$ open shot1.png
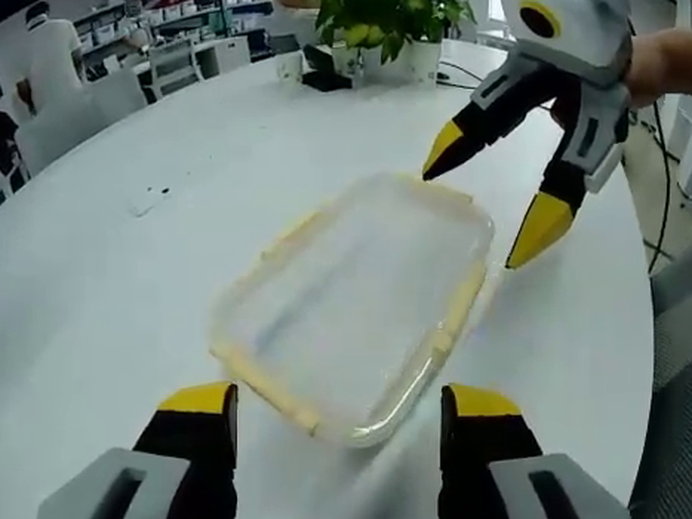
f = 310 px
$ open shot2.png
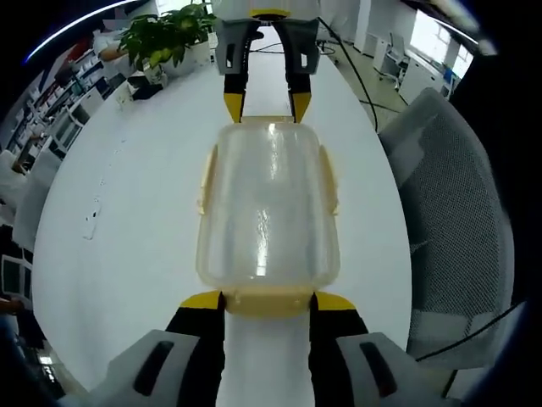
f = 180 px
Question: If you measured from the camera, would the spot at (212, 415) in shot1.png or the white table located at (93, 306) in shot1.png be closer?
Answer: The spot at (212, 415) in shot1.png is the nearer one.

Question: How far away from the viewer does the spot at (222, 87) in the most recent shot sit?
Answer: Somewhere near 38.8 centimeters.

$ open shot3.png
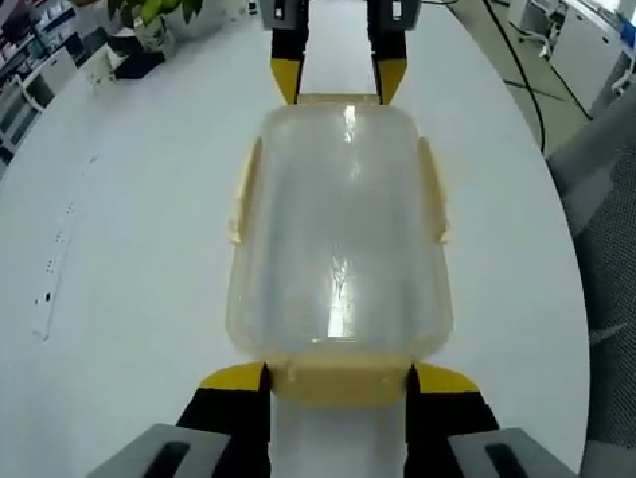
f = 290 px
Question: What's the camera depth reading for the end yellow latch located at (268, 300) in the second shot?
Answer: The camera is 10.9 centimeters from the end yellow latch located at (268, 300) in the second shot.

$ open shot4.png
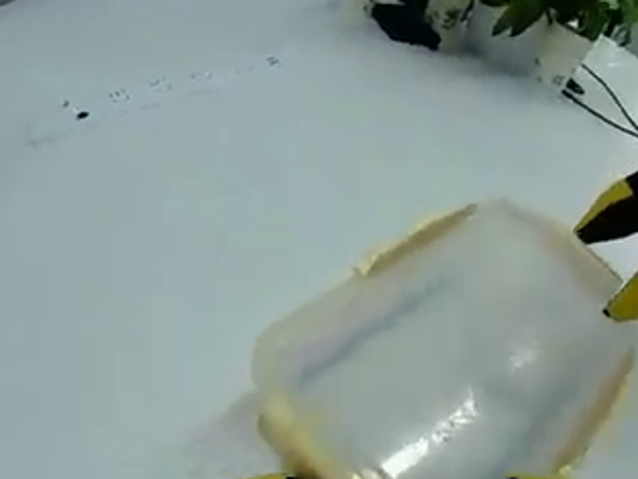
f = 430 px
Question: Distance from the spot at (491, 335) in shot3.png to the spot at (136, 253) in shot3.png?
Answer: It's about 32.2 centimeters.

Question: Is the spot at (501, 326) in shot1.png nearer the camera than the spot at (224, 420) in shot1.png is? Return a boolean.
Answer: false

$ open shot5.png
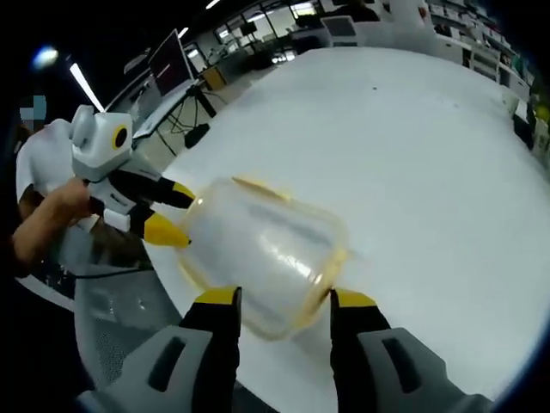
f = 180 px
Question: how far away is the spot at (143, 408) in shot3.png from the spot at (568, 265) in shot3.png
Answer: Straight line: 40.5 centimeters.

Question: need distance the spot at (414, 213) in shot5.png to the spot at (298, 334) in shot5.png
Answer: Just about 18.3 centimeters.

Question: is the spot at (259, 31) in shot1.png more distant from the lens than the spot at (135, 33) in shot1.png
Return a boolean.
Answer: true

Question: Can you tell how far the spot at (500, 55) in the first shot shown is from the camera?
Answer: 115.0 centimeters.

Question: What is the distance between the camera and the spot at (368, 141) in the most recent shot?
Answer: That's 24.6 centimeters.

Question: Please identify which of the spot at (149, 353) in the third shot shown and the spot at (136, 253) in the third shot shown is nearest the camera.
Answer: The spot at (149, 353) in the third shot shown is closest.

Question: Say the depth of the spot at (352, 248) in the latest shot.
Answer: 18.1 centimeters.

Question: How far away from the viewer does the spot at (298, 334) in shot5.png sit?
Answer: That's 15.5 centimeters.

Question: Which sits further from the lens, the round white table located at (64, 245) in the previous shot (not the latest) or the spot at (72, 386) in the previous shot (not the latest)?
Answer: The round white table located at (64, 245) in the previous shot (not the latest).

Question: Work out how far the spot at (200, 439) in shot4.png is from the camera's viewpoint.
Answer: Maybe 17.7 centimeters.

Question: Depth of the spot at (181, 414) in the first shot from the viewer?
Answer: It's about 7.8 centimeters away.

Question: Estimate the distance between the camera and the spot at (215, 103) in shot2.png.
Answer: 35.5 centimeters, roughly.

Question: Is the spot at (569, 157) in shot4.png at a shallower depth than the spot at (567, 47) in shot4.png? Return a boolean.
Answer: true

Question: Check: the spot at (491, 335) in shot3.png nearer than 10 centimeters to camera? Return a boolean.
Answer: false

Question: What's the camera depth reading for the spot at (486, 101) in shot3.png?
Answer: Its depth is about 29.5 centimeters.

